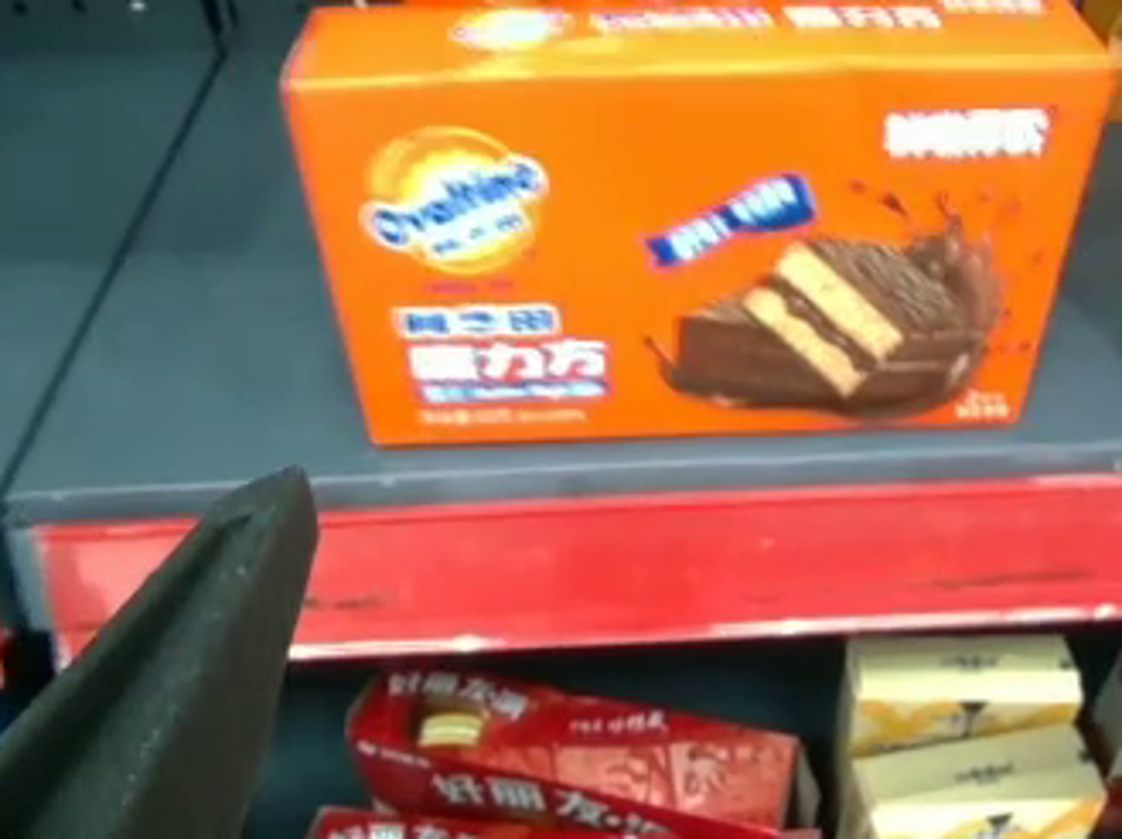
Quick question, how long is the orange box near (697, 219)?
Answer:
16.9cm
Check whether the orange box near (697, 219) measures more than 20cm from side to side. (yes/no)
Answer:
no
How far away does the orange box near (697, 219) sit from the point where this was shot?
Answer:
24.7cm
